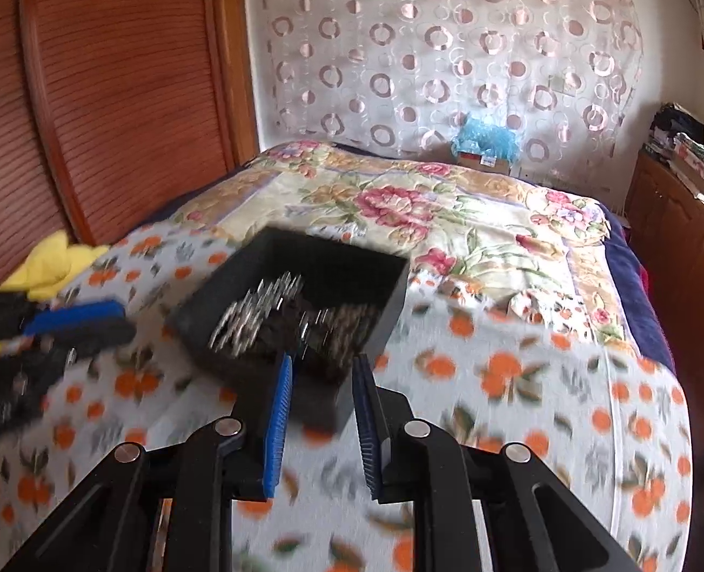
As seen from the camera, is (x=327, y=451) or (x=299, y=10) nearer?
(x=327, y=451)

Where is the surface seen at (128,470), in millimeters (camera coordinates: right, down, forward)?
(-48, 41, 53)

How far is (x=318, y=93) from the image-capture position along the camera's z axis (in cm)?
183.4

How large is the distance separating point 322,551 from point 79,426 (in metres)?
0.203

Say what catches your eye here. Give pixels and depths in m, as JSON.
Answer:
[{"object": "yellow plush toy", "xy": [48, 264], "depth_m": 0.439}, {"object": "louvred wooden door", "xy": [81, 80], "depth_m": 0.519}]

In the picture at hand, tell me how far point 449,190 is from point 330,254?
0.968m

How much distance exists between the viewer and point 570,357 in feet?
0.753

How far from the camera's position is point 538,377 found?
0.221 meters

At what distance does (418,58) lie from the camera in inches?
59.65

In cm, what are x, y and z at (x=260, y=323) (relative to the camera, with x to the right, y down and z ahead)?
(-6.8, 2.8, 24.0)

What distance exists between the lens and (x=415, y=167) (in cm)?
123.0

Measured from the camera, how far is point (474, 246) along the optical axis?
2.773ft

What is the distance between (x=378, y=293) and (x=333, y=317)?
0.131 ft

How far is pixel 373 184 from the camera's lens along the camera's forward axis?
1138 millimetres

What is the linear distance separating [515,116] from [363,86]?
0.905 m

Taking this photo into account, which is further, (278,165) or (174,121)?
(278,165)

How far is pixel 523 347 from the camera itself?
0.794ft

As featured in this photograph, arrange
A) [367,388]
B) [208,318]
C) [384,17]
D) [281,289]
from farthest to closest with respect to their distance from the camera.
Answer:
[384,17]
[281,289]
[208,318]
[367,388]
